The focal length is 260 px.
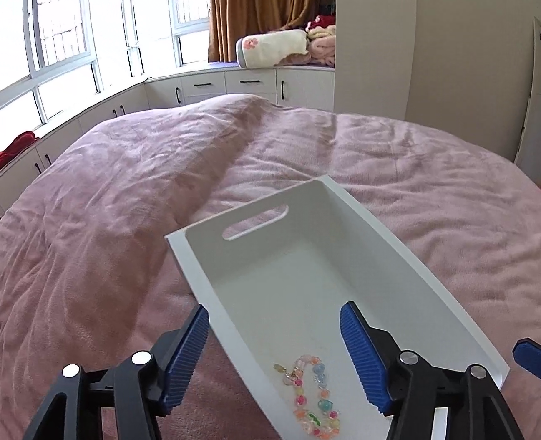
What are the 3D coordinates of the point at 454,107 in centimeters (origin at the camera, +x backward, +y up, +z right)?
(-100.0, 62.4, 95.9)

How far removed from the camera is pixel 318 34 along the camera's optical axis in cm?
129.5

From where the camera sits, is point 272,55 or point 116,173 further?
point 272,55

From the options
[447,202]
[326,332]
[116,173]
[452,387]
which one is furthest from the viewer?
[116,173]

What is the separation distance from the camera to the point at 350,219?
0.260 m

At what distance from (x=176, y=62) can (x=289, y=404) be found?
274.0cm

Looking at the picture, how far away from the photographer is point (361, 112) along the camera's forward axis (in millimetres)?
1199

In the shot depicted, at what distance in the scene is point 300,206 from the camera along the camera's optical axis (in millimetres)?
294

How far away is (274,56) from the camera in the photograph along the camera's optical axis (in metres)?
1.367

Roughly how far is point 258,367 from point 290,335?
119 millimetres

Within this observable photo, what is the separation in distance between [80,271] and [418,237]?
502 mm

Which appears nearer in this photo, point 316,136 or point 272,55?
point 316,136

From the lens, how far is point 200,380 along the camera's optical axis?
207 millimetres

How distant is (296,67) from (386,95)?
60.6 cm

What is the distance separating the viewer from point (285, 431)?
0.369ft

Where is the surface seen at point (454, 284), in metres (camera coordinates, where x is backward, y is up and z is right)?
(-0.286, -0.085, 0.262)

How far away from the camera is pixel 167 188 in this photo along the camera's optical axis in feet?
1.291

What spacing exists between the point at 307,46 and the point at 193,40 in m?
1.310

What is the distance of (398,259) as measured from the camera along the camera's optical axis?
0.214 meters

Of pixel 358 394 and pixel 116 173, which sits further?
pixel 116 173

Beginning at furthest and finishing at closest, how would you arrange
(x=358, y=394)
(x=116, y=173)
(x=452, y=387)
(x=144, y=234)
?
(x=116, y=173), (x=144, y=234), (x=358, y=394), (x=452, y=387)

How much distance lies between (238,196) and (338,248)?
7.47 inches

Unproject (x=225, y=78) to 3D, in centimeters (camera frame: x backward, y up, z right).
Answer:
(-156.6, 98.8, -30.9)
